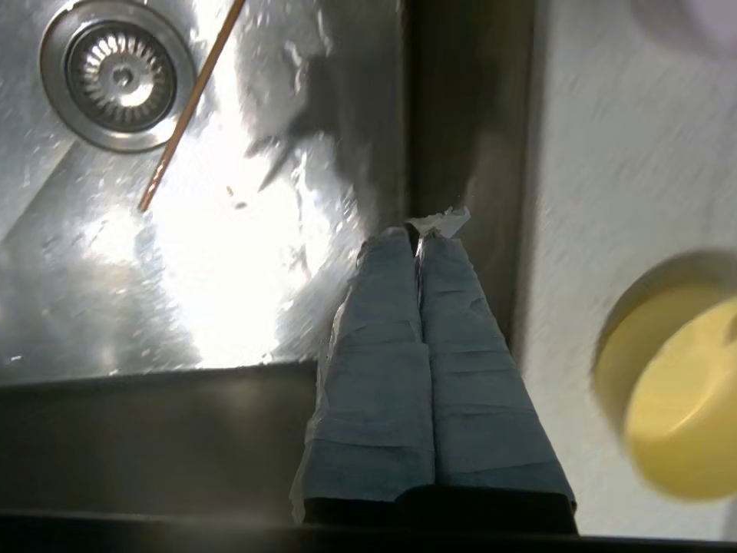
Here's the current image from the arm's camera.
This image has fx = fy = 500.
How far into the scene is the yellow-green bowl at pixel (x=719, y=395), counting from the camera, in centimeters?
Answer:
29.1 cm
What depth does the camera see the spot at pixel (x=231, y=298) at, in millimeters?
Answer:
452 mm
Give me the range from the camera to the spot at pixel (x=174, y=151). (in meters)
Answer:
0.422 m
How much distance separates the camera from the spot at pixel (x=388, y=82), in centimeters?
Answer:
43.1 cm
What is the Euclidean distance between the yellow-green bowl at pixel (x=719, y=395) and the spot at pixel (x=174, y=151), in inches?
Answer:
17.2 in
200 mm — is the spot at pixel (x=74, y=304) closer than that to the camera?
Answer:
No
